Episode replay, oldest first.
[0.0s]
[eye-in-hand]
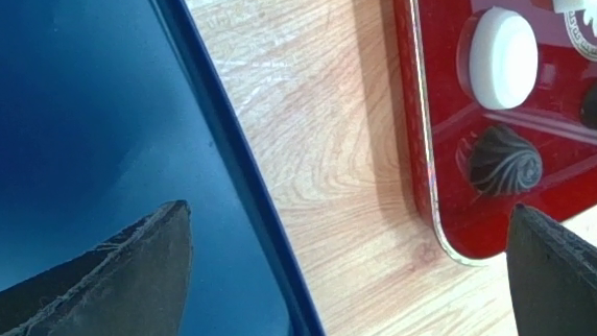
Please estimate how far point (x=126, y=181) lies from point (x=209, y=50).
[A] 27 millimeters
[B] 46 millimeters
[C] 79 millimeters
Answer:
B
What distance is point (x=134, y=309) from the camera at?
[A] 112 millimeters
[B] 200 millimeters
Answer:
A
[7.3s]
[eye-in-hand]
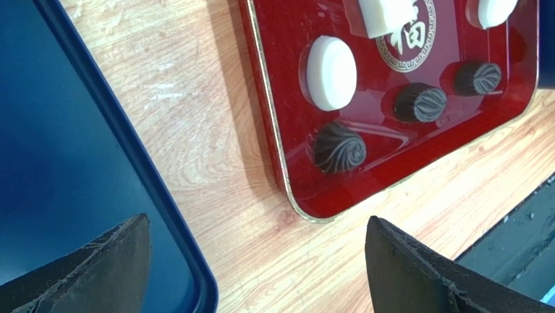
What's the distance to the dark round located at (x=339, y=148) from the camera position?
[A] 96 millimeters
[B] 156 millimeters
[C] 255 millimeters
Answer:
C
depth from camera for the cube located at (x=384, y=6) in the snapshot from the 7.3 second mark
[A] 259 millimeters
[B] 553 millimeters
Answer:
A
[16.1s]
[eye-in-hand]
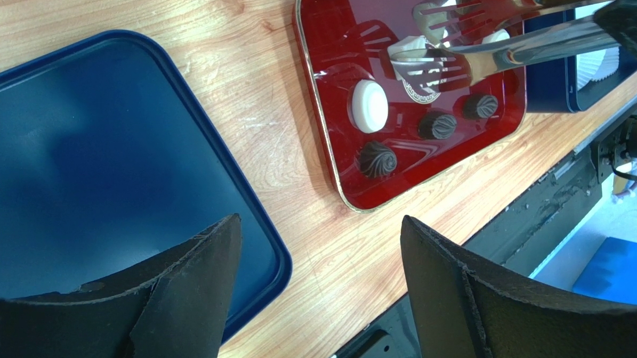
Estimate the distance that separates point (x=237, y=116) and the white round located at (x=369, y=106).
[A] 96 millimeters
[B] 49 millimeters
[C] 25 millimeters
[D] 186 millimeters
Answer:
A
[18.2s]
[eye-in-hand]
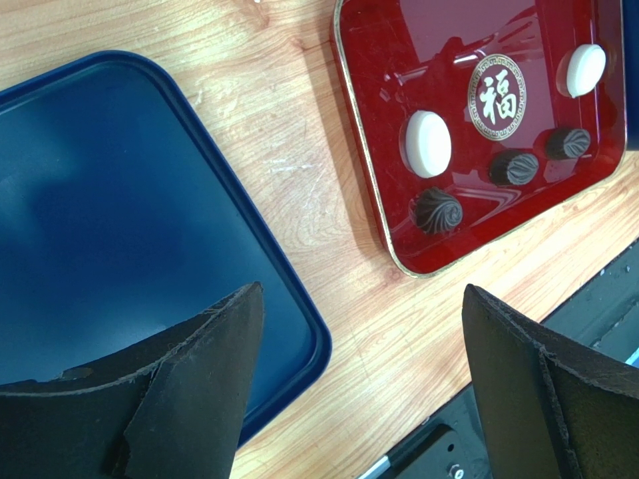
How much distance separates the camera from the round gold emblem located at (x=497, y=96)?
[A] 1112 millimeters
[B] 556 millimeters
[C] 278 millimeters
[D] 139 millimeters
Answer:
C
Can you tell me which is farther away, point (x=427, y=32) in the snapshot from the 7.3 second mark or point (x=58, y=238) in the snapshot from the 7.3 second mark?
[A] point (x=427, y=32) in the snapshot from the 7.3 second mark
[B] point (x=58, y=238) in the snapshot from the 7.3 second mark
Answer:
A
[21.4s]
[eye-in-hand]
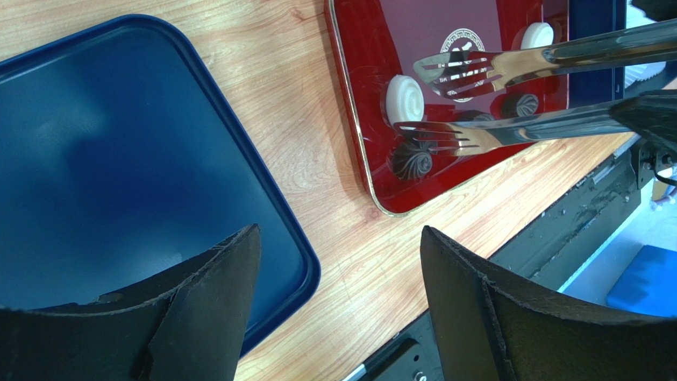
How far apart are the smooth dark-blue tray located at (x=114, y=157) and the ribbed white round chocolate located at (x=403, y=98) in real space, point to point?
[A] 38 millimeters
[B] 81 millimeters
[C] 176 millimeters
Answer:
C
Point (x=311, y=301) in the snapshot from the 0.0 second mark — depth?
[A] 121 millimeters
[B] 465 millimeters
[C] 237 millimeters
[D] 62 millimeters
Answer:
C
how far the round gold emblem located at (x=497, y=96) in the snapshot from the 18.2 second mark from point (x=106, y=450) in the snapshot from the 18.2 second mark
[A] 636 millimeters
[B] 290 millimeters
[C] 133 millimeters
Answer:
B
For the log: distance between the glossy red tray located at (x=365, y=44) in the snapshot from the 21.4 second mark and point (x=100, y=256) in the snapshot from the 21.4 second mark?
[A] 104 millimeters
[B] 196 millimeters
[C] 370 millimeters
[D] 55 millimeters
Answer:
B
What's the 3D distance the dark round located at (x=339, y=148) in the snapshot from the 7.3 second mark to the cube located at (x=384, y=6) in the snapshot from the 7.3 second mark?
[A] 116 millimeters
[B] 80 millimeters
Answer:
B
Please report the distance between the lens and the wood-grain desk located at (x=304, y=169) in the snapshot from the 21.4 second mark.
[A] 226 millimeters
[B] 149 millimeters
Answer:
A
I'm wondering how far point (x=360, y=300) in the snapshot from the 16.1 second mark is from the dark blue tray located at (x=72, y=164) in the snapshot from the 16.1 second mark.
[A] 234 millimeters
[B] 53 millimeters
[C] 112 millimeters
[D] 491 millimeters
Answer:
A
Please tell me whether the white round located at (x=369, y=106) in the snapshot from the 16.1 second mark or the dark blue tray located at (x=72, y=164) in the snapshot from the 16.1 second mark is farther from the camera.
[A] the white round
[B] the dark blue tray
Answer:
A
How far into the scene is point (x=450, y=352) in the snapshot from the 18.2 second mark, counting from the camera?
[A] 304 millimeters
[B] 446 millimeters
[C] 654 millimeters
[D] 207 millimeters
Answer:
A
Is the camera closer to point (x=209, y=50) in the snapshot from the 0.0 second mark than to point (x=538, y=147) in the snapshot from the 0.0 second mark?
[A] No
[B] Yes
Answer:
B
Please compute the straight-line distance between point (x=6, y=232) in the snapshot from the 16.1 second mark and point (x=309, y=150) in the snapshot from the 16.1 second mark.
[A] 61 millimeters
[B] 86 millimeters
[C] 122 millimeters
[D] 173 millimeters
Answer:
D
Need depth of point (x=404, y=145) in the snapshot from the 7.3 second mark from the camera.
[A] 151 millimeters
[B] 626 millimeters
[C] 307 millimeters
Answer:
C
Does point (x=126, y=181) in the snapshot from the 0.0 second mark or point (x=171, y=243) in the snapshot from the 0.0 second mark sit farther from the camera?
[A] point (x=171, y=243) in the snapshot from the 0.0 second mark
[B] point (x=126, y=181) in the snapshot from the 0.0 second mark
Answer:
B
